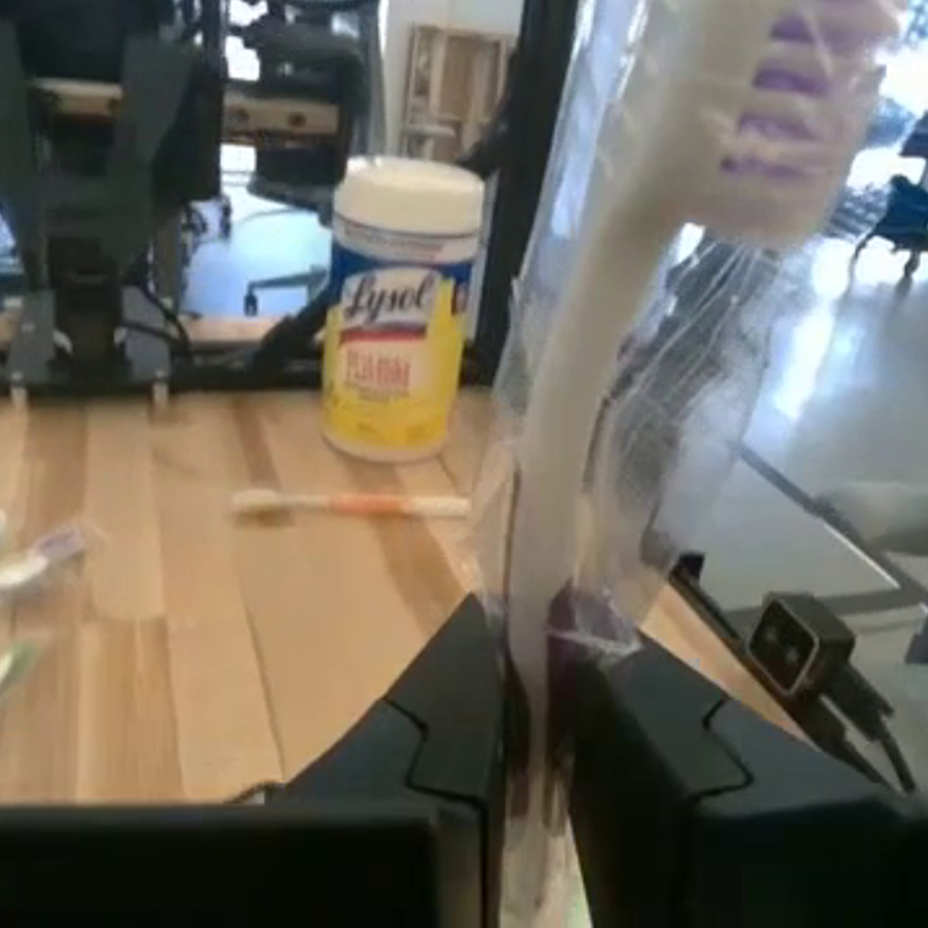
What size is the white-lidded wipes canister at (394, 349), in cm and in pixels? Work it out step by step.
Physical span ≈ 21.9 cm
Endpoints: (383, 461), (413, 162)
Span in pixels = sqrt((413 - 383)^2 + (461 - 162)^2) = 301 px
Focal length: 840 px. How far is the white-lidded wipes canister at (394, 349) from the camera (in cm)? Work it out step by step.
Distance from the camera = focal length * physical span / span in pixels = 840 * 21.9 / 301 = 61.1 cm
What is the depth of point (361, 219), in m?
0.575
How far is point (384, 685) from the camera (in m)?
0.446
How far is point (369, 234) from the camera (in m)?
0.575
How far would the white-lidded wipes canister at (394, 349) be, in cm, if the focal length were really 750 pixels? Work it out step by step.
Distance from the camera = focal length * physical span / span in pixels = 750 * 21.9 / 301 = 54.6 cm
